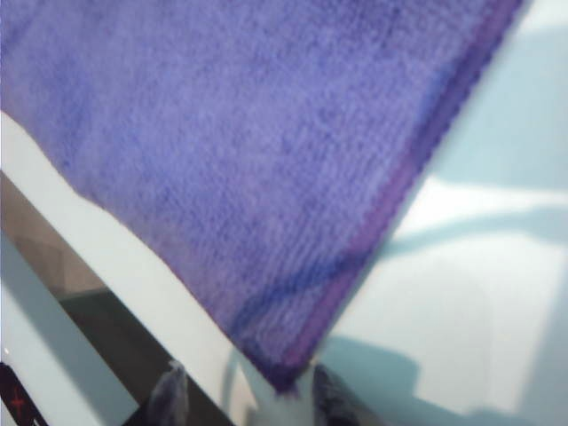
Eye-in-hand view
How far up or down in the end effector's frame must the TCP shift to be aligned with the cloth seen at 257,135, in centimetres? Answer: Up by 4.5 centimetres.
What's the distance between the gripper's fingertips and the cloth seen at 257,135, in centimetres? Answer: 5.7 centimetres.
